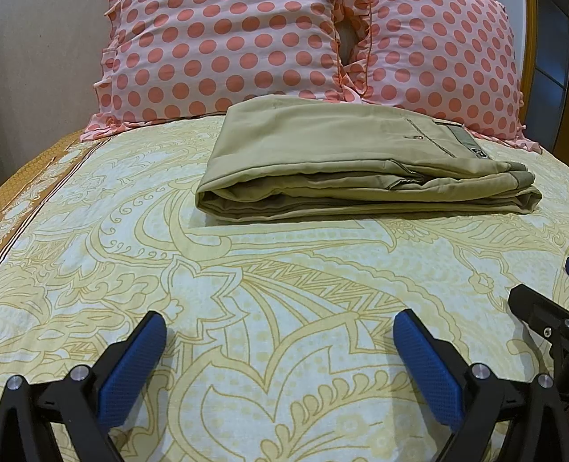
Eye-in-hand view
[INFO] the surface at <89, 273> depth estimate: 14.0 centimetres
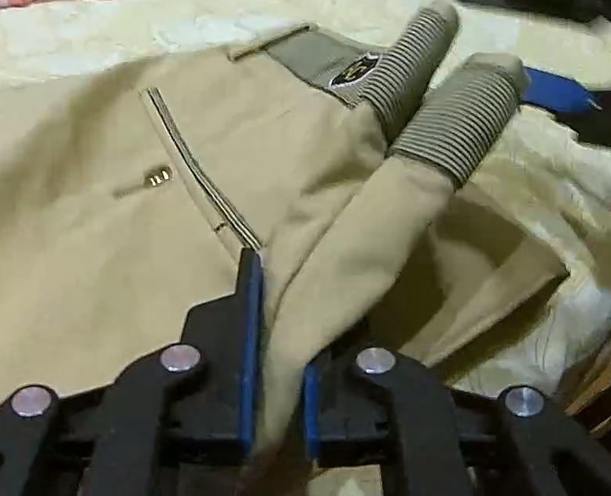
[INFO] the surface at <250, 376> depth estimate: 8.0 centimetres
